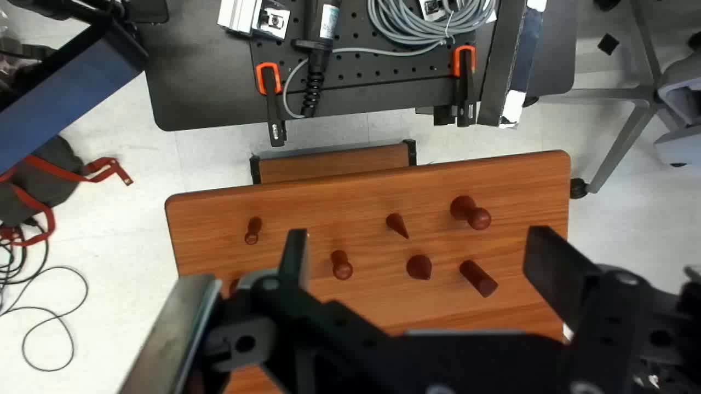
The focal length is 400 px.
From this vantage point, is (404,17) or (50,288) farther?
(50,288)

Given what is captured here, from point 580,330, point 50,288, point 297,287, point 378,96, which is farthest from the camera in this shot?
point 50,288

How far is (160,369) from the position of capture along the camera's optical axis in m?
0.08

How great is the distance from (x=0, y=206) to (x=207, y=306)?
1400mm

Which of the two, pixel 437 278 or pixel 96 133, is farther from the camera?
pixel 96 133

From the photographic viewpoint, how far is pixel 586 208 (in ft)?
4.93

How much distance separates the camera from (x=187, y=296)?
0.10 metres

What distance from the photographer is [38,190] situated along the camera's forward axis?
116.8cm

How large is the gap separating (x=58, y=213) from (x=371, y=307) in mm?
1150

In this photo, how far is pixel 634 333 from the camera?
0.09 m

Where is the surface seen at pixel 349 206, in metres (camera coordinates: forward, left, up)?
(0.585, 0.005, -0.011)

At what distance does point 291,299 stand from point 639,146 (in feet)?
5.70

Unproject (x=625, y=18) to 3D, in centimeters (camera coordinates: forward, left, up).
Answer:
(130.2, -88.1, 58.3)

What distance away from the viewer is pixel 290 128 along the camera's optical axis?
1.26 meters

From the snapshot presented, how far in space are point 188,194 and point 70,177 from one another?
2.823 ft

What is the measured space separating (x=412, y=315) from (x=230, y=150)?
853mm

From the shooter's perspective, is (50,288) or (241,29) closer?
(241,29)

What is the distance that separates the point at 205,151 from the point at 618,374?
1.30m

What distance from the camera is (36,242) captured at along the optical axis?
4.131ft

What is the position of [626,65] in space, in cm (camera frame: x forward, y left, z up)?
(134.7, -91.7, 44.8)

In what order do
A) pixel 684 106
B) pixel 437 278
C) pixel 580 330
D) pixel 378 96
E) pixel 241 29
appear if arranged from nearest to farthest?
pixel 580 330
pixel 241 29
pixel 378 96
pixel 437 278
pixel 684 106

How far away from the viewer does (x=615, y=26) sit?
130.6 centimetres

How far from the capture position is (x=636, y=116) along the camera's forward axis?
1.24 meters
